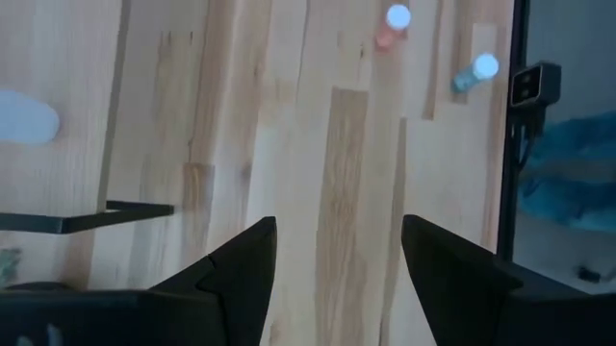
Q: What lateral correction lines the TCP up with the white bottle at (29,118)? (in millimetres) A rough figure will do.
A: 195 left
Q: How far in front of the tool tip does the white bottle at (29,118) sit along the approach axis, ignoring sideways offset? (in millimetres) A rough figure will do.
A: 106
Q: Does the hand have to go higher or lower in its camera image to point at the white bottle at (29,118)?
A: up
